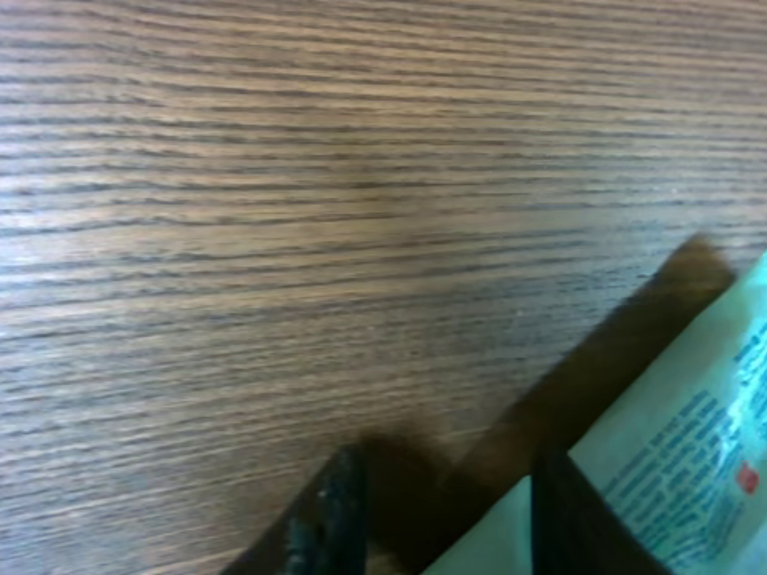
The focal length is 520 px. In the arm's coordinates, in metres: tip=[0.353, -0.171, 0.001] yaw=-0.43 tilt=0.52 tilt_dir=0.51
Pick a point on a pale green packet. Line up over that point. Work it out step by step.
Pale green packet: at (748, 424)
Going straight down, the gripper lands at: (427, 447)
Error right in the picture ≈ 0.063 m
Error up in the picture ≈ 0.006 m
Picture right, in the arm's axes = (cos(yaw), sin(yaw)) = (cos(-0.43), sin(-0.43)) = (0.909, -0.417)
Picture up, in the arm's axes = (-sin(yaw), cos(yaw)) = (0.417, 0.909)
Move = error right · picture right + error up · picture up = 0.063 · (0.909, -0.417) + 0.006 · (0.417, 0.909) = (0.060, -0.021) m
Goal = tip + move = (0.353, -0.171) + (0.060, -0.021) = (0.413, -0.192) m
Length of the move = √(0.060² + (-0.021)²) = 0.064 m
Lined up already (within 0.02 m)? 0.064 ≥ 0.02, so no
